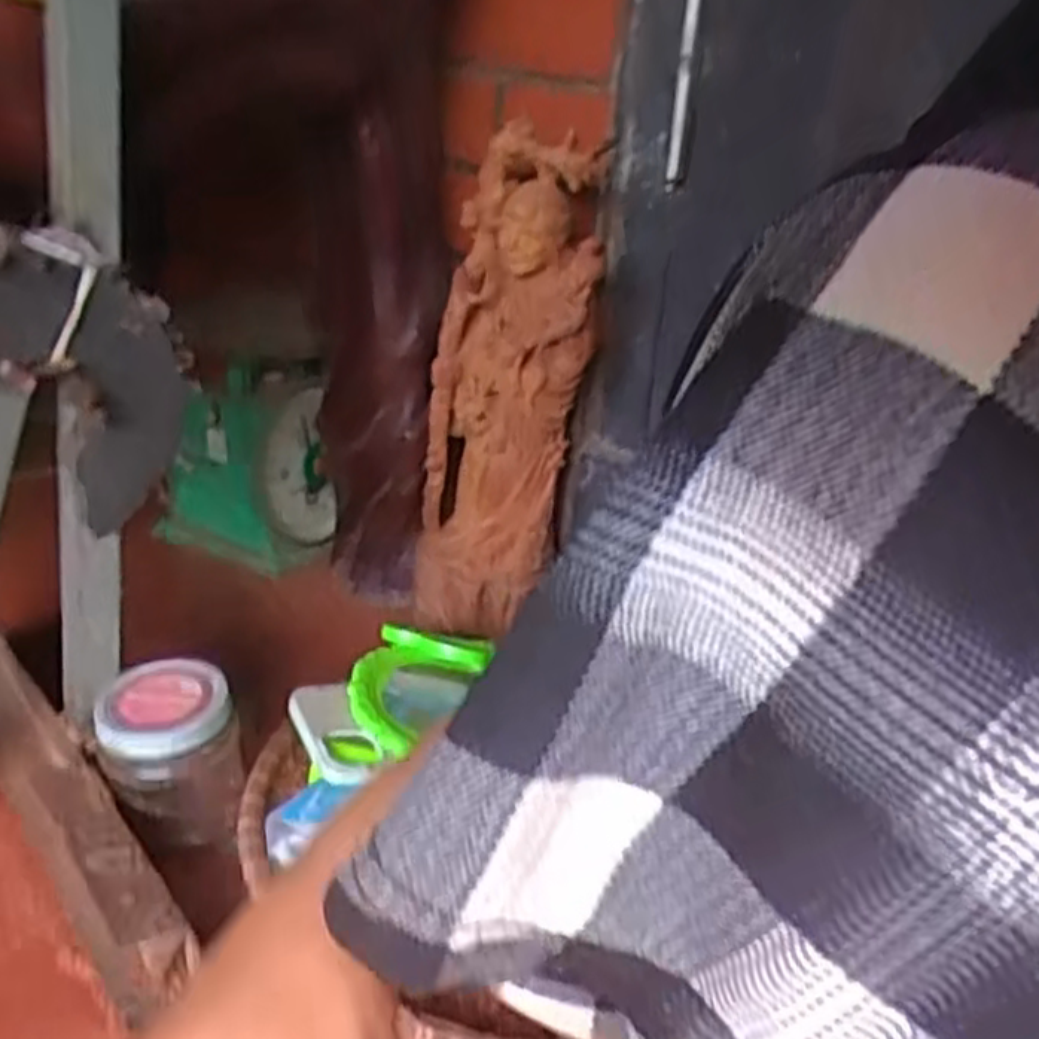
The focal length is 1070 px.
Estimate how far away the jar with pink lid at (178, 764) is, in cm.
60.5
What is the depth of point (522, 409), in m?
0.71
